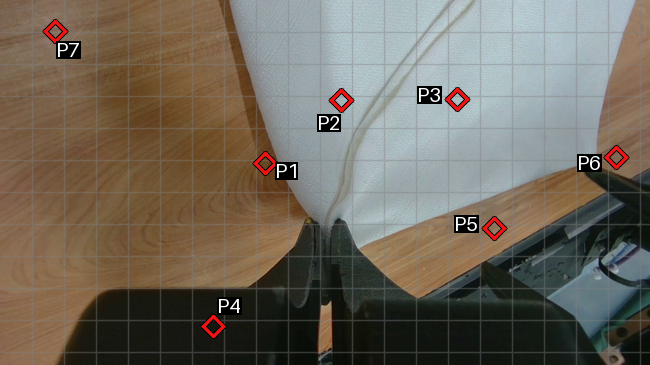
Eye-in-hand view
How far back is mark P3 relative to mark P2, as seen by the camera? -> Mark P3 is farther by 0.033 m.
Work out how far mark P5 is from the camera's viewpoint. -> Close to 0.281 m.
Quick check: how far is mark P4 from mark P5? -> I get 0.294 m.
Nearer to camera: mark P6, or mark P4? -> It looks like mark P4 is nearer.
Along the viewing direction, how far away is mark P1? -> Roughly 0.149 m.
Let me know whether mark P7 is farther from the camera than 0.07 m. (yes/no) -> yes
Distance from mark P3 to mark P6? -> My estimate is 0.257 m.
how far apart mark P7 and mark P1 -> They're about 0.082 m apart.
